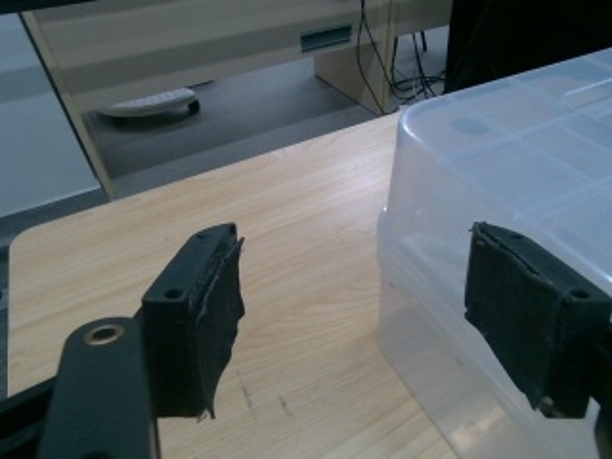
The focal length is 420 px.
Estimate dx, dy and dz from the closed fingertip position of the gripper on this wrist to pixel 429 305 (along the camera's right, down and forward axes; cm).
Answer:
(5.4, 3.2, 10.4)

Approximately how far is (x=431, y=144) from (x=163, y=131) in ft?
5.908

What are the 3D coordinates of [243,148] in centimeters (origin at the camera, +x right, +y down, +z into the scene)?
(-24.9, -32.8, 167.5)

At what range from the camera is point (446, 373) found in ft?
0.753

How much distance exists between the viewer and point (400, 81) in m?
1.935

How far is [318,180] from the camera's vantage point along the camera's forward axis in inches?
18.68

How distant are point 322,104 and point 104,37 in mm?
987

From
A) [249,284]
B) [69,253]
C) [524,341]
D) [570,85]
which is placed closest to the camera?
[524,341]

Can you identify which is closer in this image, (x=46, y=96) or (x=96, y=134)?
(x=46, y=96)

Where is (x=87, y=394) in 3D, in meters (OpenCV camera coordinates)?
(-0.029, 0.022, 0.054)

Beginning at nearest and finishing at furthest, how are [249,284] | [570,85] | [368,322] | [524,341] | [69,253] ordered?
[524,341], [570,85], [368,322], [249,284], [69,253]

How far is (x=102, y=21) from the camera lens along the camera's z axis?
1166mm

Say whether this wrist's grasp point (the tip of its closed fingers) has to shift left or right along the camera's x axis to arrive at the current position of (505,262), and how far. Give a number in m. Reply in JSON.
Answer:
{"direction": "right", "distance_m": 0.030}

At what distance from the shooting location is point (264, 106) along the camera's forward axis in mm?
1943

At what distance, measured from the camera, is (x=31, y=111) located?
117.7cm

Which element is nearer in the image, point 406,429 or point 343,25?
point 406,429

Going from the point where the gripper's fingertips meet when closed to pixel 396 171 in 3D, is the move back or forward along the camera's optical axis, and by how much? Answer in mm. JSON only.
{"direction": "forward", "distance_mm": 97}

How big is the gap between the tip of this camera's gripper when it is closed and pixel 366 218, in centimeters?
31.1

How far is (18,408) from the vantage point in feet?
0.202

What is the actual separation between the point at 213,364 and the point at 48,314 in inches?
13.28

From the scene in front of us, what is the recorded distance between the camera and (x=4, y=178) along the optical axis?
49.08 inches

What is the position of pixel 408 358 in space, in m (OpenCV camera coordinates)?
(0.067, 0.084, 0.269)

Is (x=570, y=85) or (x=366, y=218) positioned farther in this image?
(x=366, y=218)

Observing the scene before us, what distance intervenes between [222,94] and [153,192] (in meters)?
1.721

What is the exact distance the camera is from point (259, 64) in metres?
1.454

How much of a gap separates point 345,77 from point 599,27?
1.051 meters

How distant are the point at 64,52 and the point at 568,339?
140.8 cm
